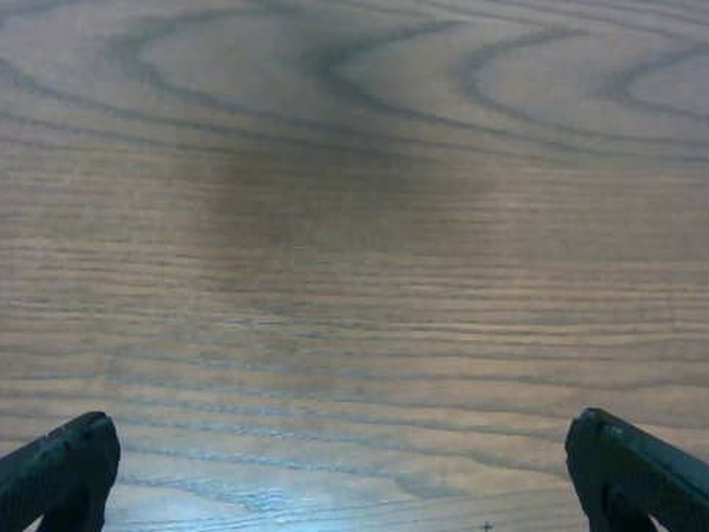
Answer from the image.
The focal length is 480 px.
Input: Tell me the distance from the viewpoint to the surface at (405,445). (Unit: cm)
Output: about 25.7 cm
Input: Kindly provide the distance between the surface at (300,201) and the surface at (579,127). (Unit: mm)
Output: about 188 mm
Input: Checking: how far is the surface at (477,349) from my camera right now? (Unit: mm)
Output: about 273 mm
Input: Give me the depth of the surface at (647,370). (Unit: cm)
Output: about 28.9 cm
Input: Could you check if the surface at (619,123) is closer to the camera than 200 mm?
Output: no
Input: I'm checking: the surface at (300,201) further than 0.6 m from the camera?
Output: no
